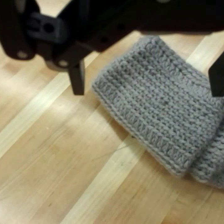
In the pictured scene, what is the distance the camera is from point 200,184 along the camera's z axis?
8.85 inches

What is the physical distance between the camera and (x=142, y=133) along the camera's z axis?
219mm

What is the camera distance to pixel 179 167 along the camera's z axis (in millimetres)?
204

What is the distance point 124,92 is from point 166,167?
82mm

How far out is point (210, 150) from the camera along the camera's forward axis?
0.683 ft

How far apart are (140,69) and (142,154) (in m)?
0.088

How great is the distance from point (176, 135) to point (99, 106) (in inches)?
3.47

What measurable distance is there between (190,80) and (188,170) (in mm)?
89

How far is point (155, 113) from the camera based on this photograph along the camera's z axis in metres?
0.221

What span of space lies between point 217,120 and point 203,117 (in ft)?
0.038

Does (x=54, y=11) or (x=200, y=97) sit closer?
(x=200, y=97)

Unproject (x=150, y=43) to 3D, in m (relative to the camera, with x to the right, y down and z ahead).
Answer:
(0.040, -0.071, 0.240)

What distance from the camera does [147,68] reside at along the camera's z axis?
9.30 inches

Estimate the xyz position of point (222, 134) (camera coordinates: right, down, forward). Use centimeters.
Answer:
(10.0, 2.1, 21.3)

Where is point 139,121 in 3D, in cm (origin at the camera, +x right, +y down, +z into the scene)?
(2.6, 0.9, 22.1)

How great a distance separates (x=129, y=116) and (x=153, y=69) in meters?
0.055

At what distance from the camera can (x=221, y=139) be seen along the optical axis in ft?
0.693

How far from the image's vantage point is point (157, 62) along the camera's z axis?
23.9cm

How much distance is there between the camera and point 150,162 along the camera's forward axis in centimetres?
23.4
